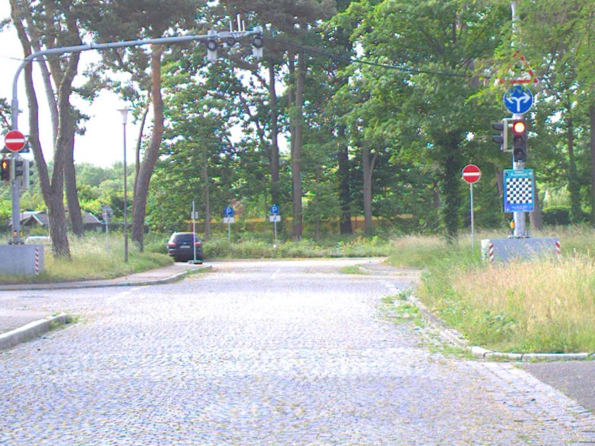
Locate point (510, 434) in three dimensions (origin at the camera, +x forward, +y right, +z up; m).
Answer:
(15.73, 1.56, -1.54)

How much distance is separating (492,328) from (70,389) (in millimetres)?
8141

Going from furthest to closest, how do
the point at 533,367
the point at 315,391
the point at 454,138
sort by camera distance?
the point at 454,138 > the point at 533,367 > the point at 315,391

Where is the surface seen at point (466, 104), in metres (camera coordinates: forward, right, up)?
(71.32, 5.62, 3.89)

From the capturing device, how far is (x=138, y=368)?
22520mm

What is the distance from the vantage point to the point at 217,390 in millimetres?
19323

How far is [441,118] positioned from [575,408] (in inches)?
2121

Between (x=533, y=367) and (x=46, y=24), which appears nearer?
(x=533, y=367)

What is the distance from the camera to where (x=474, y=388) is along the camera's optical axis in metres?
19.7

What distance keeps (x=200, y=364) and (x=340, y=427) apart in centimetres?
722

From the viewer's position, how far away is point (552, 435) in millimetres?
15889

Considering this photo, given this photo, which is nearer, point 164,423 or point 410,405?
point 164,423

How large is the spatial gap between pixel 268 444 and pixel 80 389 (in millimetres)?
5375

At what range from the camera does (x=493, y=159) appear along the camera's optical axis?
73.2m

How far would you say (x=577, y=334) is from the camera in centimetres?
2472

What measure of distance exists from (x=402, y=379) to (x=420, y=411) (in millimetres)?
3090

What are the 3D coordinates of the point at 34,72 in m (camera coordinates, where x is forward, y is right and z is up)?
(60.62, -7.42, 4.21)

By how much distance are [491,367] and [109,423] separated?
311 inches

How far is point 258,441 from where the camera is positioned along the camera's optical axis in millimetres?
14866

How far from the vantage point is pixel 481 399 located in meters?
18.6

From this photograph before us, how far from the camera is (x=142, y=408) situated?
17.6 meters

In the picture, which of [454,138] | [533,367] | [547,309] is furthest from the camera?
[454,138]

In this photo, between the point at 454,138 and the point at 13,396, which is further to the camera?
the point at 454,138
